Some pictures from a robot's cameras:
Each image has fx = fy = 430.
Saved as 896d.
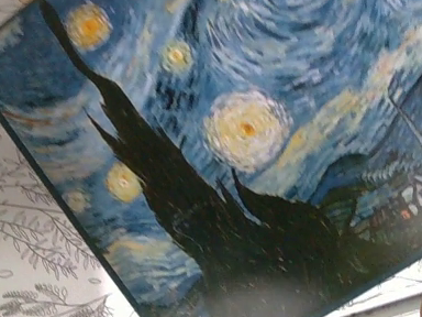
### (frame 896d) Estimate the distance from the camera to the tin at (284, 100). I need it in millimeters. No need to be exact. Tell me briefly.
Approximately 122mm.

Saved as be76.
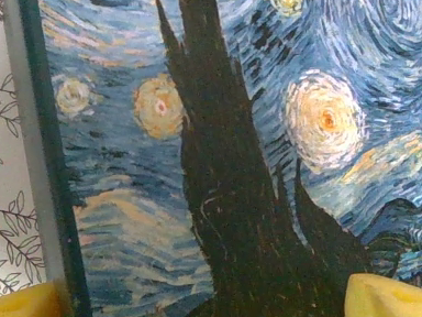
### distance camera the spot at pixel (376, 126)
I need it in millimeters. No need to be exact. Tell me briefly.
The depth is 106mm.

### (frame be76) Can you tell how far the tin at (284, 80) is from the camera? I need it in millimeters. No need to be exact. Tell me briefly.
Roughly 93mm.

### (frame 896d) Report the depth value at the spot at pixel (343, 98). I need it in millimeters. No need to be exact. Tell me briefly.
The depth is 121mm.

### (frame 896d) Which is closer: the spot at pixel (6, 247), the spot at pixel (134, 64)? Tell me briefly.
The spot at pixel (134, 64), I think.

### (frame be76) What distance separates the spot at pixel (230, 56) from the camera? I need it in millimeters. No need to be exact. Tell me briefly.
87mm.

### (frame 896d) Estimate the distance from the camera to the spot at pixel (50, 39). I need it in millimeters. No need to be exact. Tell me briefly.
Depth: 124mm.

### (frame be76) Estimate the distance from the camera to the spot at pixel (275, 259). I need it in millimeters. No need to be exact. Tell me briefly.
That's 90mm.

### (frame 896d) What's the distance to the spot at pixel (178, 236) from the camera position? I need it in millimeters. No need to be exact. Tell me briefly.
Around 130mm.

